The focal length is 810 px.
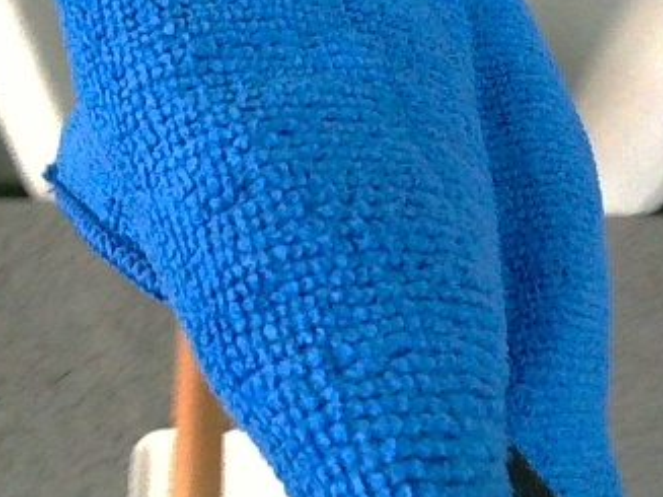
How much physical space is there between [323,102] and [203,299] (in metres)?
0.027

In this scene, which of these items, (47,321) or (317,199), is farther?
(47,321)

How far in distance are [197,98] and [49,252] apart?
1.195 feet

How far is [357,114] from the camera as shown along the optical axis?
9.0cm

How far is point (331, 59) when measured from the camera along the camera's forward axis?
97 millimetres

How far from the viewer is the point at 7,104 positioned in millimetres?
365

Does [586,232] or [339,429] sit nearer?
[339,429]

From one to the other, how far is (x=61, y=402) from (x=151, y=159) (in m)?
0.321

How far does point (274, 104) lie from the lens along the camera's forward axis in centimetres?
8.8

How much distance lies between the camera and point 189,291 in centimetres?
7.9

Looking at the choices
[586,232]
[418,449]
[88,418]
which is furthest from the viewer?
[88,418]

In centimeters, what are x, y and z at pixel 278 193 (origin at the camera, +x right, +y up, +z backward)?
(-0.5, 0.5, -7.9)

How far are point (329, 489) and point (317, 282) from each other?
0.018 metres

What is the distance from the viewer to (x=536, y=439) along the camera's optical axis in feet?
0.394

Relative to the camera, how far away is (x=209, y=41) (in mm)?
93

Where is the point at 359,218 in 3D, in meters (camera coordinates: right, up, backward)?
(0.003, 0.003, -0.078)

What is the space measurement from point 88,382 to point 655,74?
304mm

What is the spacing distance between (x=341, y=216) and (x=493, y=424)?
24 millimetres

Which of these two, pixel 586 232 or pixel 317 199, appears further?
pixel 586 232

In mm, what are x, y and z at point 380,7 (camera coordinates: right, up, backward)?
(7, 33, -112)

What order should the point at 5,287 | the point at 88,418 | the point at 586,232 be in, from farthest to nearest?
the point at 5,287 > the point at 88,418 > the point at 586,232

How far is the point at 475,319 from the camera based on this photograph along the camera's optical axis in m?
0.078

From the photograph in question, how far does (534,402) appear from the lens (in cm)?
12.3
